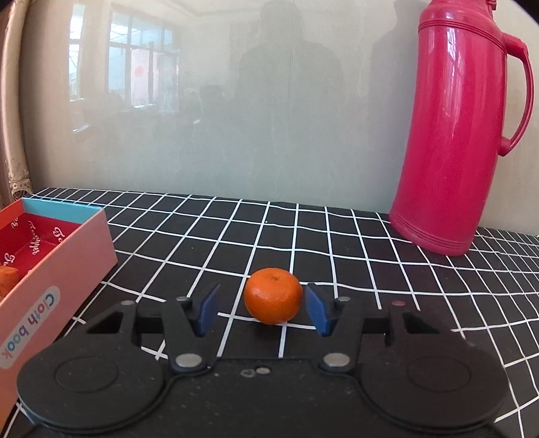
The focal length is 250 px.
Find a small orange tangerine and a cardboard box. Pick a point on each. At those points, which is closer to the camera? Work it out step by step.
Small orange tangerine: pixel (273, 295), depth ≈ 15.3 cm
Cardboard box: pixel (57, 266), depth ≈ 13.1 cm
Compare the depths: 13.1 < 15.3
Closer: cardboard box
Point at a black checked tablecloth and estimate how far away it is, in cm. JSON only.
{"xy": [336, 243], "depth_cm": 26.6}
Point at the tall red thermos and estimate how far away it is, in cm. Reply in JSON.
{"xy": [461, 128], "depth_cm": 19.6}
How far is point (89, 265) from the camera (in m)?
0.17
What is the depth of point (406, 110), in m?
0.29
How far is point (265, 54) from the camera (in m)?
0.29
